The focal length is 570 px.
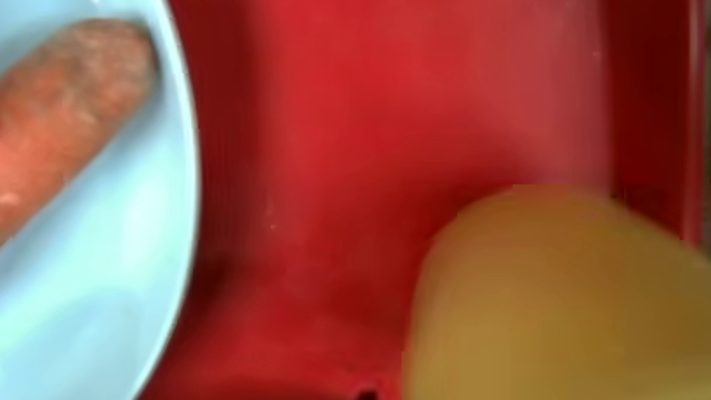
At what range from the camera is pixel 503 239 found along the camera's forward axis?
12.2cm

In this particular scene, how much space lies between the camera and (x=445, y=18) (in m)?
0.124

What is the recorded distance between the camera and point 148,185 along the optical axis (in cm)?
11.5

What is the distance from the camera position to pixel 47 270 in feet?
0.411

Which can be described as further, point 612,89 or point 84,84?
point 612,89

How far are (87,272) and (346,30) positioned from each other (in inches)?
2.98

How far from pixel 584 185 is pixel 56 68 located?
11.8cm

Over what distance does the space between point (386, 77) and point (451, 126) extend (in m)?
0.019

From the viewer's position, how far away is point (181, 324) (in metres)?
0.137

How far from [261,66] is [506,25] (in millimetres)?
55

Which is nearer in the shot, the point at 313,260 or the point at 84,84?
the point at 84,84

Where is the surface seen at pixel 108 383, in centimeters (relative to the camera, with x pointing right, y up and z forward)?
(-5.1, -3.8, 12.0)

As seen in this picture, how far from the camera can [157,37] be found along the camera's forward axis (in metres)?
0.101

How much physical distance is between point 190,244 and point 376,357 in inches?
2.51

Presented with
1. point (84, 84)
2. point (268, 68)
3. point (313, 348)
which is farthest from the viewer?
point (313, 348)

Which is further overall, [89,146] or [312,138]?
[312,138]

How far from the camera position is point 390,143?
131 millimetres

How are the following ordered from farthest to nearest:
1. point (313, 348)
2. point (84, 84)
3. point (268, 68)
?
point (313, 348) → point (268, 68) → point (84, 84)

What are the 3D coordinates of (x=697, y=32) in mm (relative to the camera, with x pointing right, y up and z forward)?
(73, 36, 115)

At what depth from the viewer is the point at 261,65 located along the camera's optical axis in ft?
0.398

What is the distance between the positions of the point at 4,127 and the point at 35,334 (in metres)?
0.055

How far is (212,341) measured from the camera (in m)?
0.140

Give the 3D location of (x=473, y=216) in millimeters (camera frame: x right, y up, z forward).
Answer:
(29, -4, 136)
